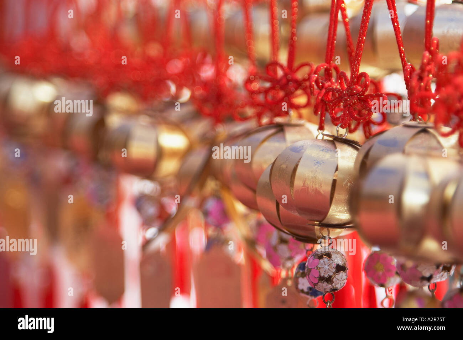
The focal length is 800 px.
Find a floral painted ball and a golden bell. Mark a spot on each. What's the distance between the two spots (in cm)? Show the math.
Floral painted ball: at (423, 272), depth ≈ 41.1 cm
Golden bell: at (406, 144), depth ≈ 35.8 cm
Gap across the image ≈ 6.7 cm
Depth gap = 41.1 - 35.8 = 5.3 cm
Total distance = √(gap across the image² + depth gap²) = √(6.7² + 5.3²) = 8.5 cm
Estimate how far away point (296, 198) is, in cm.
38.8
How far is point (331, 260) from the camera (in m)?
0.396
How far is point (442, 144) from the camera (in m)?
0.356
